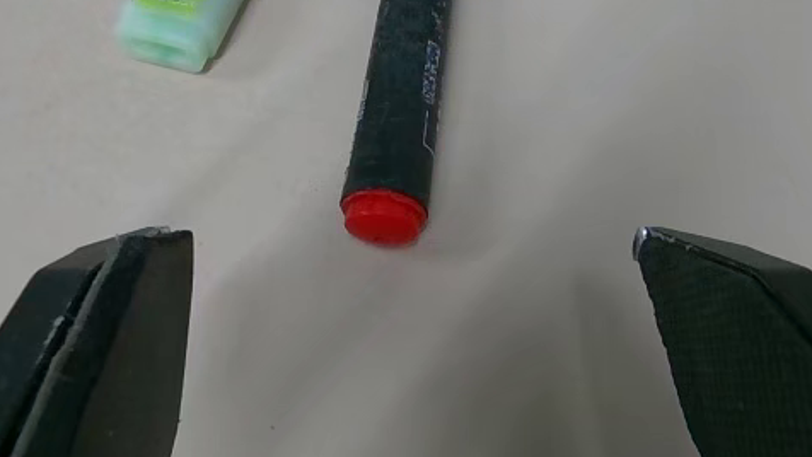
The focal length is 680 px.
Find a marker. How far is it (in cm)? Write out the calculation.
Position in the image: (406, 99)
Opposite edges: (372, 40), (445, 49)
Apparent size = √((445 − 372)² + (49 − 40)²) = 74 px
Physical size ≈ 1.5 cm
Distance = focal length × physical size ÷ apparent size = 680 × 1.5 ÷ 74 = 13.8 cm
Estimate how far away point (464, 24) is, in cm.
16.1
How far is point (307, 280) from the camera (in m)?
0.13
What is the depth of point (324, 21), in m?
0.16
